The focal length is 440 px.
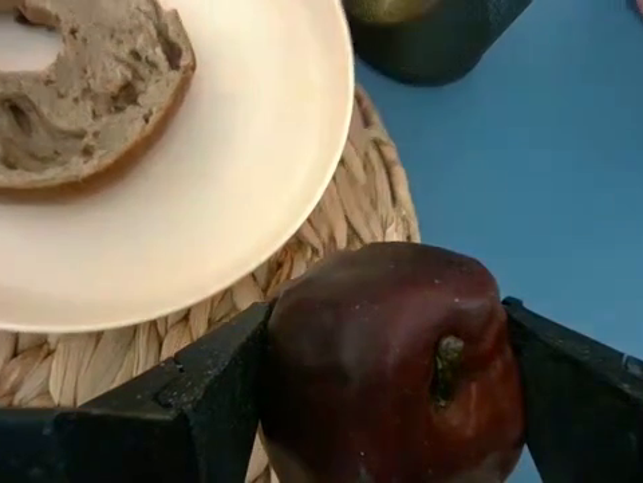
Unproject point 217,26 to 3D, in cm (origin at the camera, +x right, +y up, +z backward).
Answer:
(-3.9, 8.2, -16.6)

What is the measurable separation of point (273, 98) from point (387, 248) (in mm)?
96

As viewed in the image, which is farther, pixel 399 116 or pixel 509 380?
pixel 399 116

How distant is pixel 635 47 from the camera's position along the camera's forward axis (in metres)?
0.238

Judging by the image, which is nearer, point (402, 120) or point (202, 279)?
point (202, 279)

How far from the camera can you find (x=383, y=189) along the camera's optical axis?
18.2 cm

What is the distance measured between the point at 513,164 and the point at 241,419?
18.2 centimetres

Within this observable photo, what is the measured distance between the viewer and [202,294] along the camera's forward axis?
0.458 ft

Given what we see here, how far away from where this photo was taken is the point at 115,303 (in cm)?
14.0

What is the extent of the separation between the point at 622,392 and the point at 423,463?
3.4 centimetres

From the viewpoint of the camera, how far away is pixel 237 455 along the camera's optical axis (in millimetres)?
80

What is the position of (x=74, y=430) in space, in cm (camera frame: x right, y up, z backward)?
(-2.2, -1.7, -3.9)

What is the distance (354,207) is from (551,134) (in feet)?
0.385

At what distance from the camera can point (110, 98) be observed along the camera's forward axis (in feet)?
0.473

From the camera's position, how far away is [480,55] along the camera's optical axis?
195 millimetres

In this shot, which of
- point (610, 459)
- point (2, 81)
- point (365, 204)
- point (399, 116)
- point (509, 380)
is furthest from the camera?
point (399, 116)

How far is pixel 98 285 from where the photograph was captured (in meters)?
0.143
